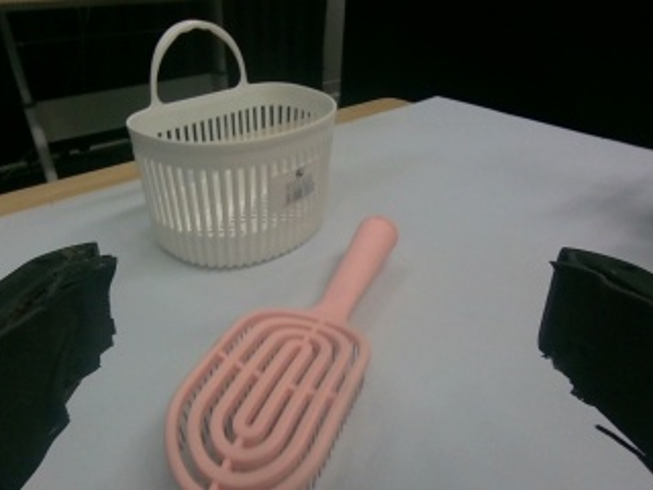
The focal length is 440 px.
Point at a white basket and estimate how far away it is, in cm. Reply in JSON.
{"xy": [231, 145], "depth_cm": 27.2}
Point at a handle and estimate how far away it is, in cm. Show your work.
Pixel: (372, 241)
Endpoints: (343, 259), (373, 276)
Size in pixels = √((373 − 343)² + (276 − 259)²) = 34 px
True size ≈ 2.3 cm
Depth = focal length × true size ÷ size in pixels = 440 × 2.3 ÷ 34 = 29.8 cm
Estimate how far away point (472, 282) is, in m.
0.318
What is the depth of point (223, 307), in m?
0.299
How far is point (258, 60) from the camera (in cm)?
207.0
